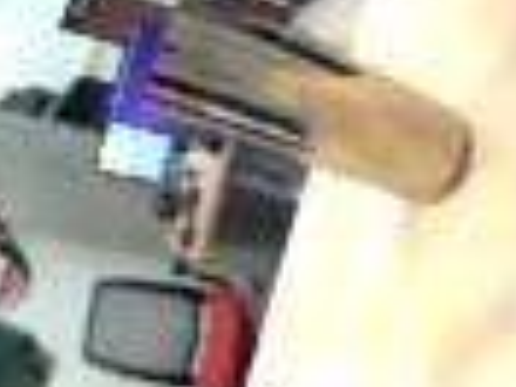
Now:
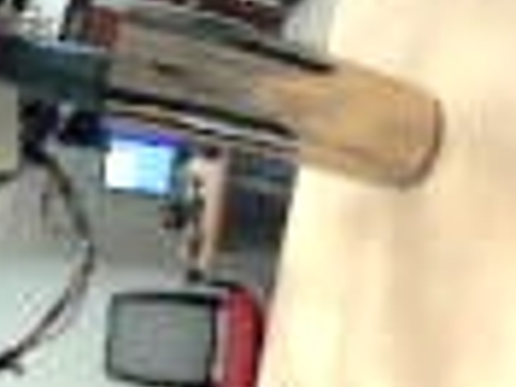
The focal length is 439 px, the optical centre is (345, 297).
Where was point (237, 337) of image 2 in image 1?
[220, 333]
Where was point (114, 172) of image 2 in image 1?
[108, 156]
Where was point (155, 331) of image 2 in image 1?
[137, 320]
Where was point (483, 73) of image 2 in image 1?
[513, 100]
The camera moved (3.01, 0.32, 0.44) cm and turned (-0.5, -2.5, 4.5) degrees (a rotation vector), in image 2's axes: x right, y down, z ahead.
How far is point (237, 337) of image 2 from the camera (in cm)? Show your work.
Same point in image 1: (220, 333)
Lens distortion: small
With the camera's turn undone = (220, 333) rotated by (0.5, 2.5, -4.5) degrees = (244, 338)
Shift in x = 244 - 237 = 7 px, too small to triangulate
Depth ≈ 173.1 cm
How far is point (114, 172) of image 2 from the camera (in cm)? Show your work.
Same point in image 1: (108, 156)
Lens distortion: too large to triangulate
Depth ≈ 186.4 cm
